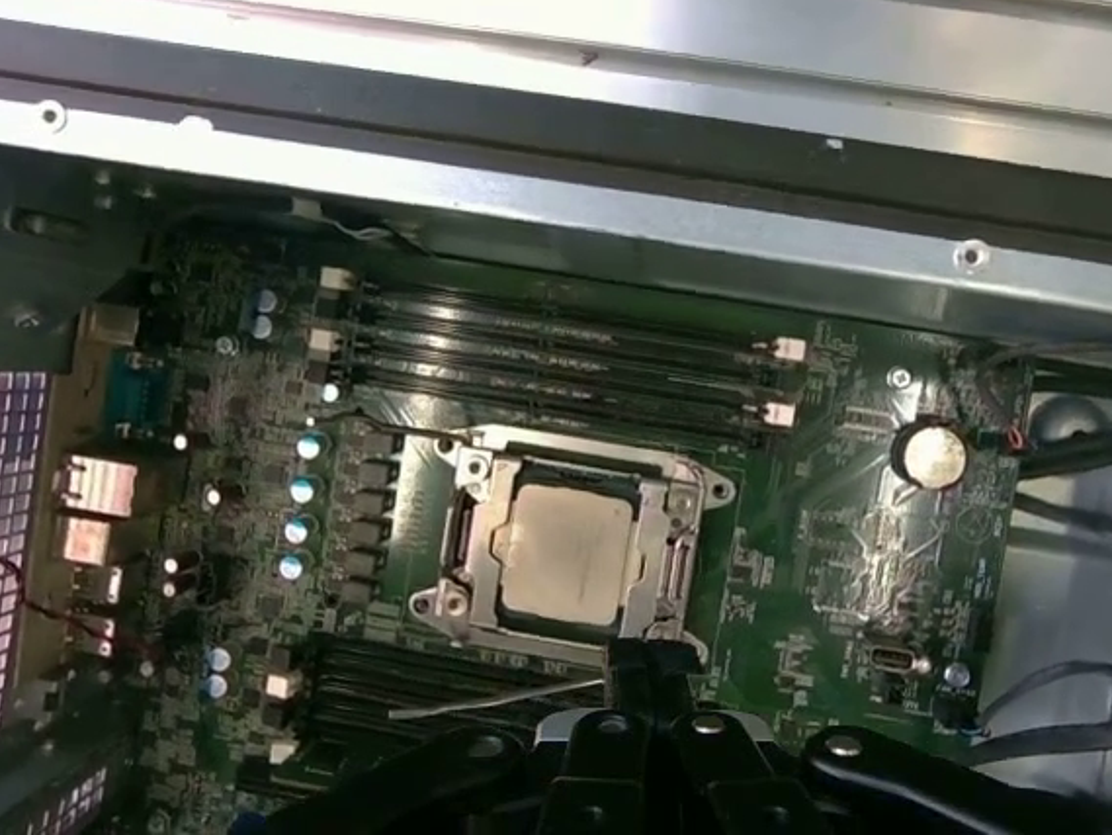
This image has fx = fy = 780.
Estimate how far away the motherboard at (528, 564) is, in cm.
25.4
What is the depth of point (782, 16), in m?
0.285
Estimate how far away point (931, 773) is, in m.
0.101
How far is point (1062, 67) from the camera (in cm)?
27.8
